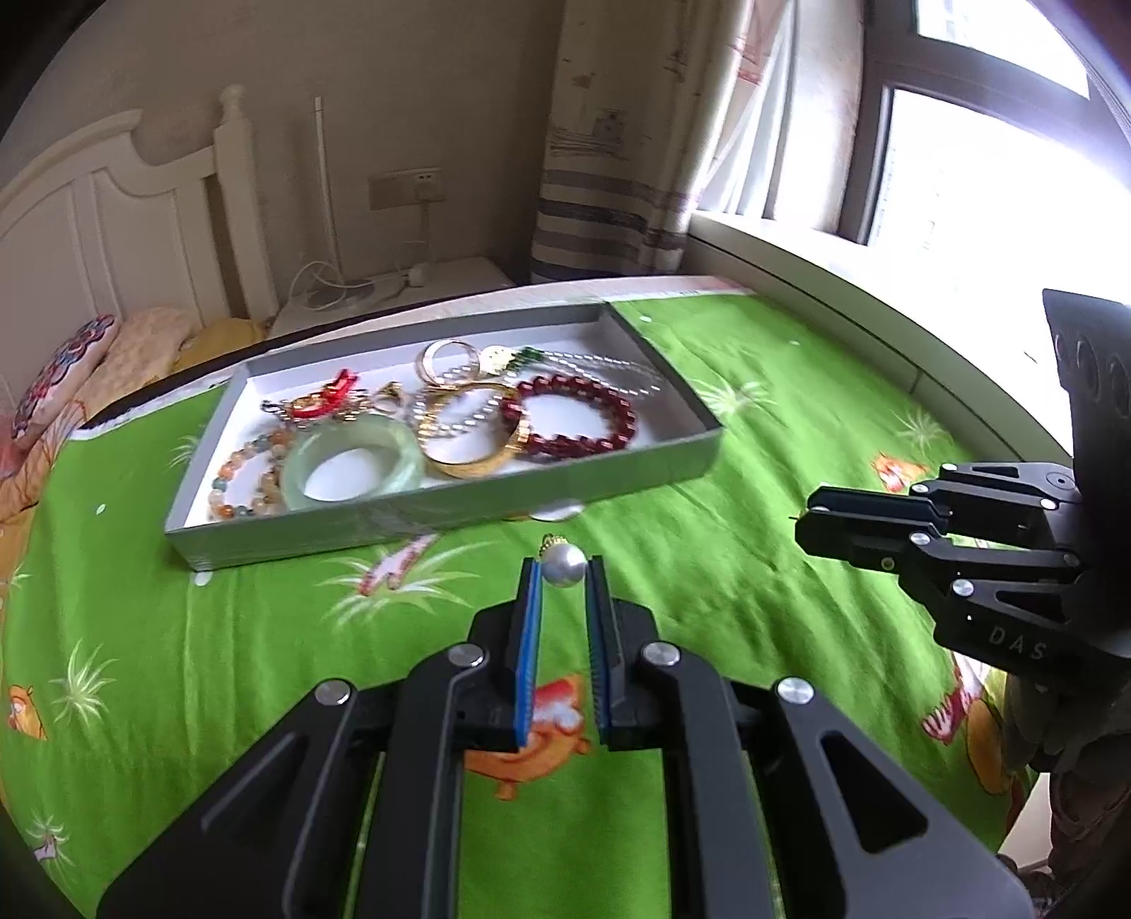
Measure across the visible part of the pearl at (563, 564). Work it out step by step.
Physical size ≈ 1.3 cm
Edge pixels: (563, 542), (563, 586)
Size in the image = 586 − 542 = 44 px
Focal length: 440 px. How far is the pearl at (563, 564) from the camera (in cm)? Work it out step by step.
Distance = focal length × physical size ÷ size in the image = 440 × 1.3 ÷ 44 = 13.0 cm
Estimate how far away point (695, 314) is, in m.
0.394
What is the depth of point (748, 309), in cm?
42.6
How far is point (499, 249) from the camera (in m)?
0.980
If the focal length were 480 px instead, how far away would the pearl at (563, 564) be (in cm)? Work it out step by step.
Distance = focal length × physical size ÷ size in the image = 480 × 1.3 ÷ 44 = 14.2 cm
